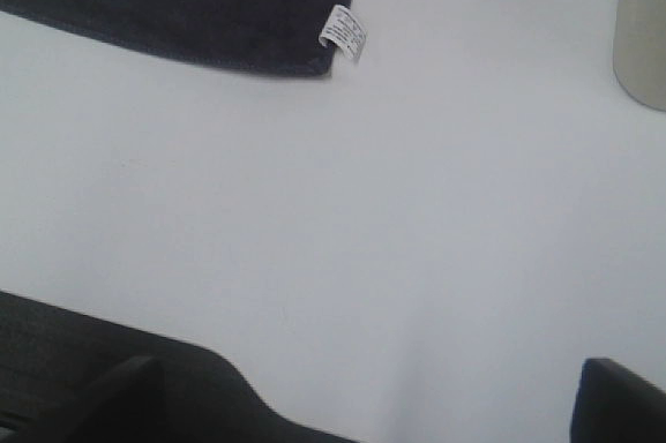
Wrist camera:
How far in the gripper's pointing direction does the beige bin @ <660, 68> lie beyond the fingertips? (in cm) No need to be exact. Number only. 21
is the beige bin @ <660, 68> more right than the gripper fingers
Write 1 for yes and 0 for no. 1
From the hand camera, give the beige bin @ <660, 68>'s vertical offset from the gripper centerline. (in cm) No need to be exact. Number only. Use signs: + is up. +5
